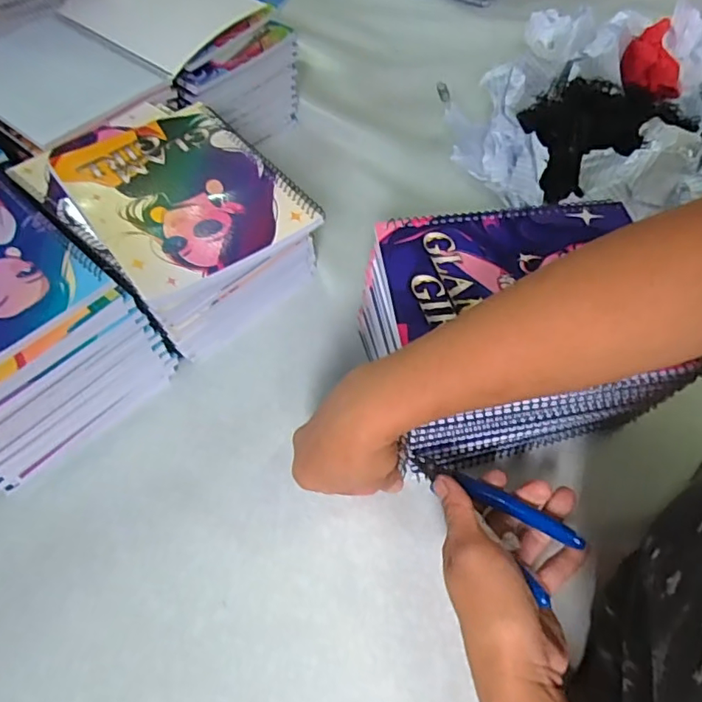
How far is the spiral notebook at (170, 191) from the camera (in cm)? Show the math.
Endpoints: (48, 159), (323, 217)
Real size ≈ 23.4 cm
Size in the image = √((323 - 48)² + (217 - 159)²) = 281 px
Focal length ≈ 550 px
Depth = focal length × real size / size in the image = 550 × 23.4 / 281 = 45.8 cm
